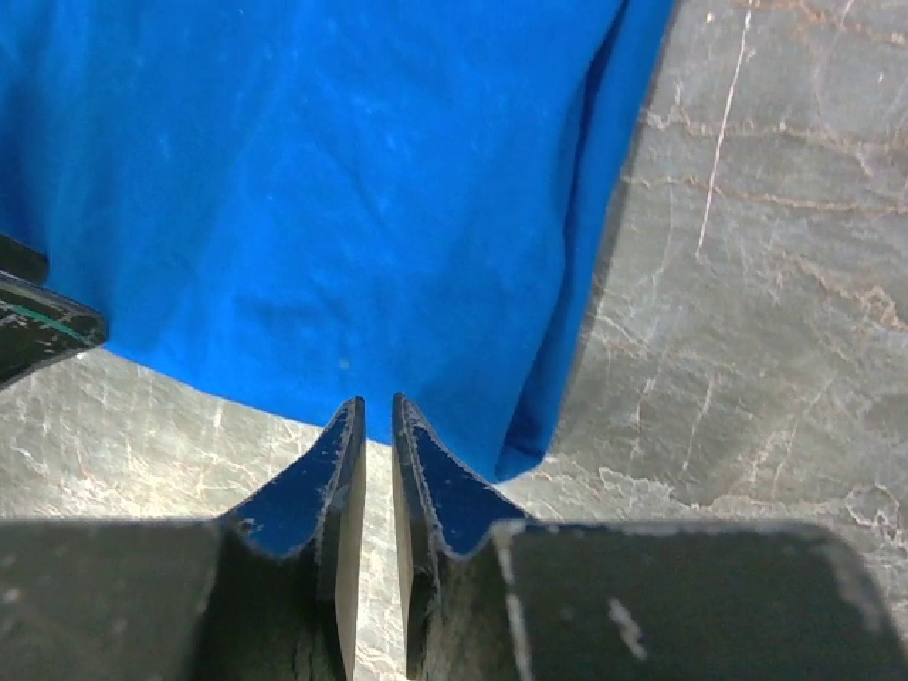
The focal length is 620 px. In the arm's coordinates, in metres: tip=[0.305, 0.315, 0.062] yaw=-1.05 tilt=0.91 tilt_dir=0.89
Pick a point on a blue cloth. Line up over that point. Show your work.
Blue cloth: pixel (301, 178)
Going straight down, the gripper lands at: (436, 390)
Error right in the image ~ -0.046 m
Error up in the image ~ 0.068 m
Image right, in the arm's axes = (cos(yaw), sin(yaw)) = (cos(-1.05), sin(-1.05)) = (0.498, -0.867)
Image up, in the arm's axes = (-sin(yaw), cos(yaw)) = (0.867, 0.498)
Move = error right * image right + error up * image up = -0.046 * (0.498, -0.867) + 0.068 * (0.867, 0.498) = (0.036, 0.074) m
Goal = tip + move = (0.305, 0.315) + (0.036, 0.074) = (0.341, 0.389) m
Distance to move = sqrt(0.036**2 + 0.074**2) = 0.082 m
Lined up already (within 0.02 m)? 0.082 >= 0.02, so no
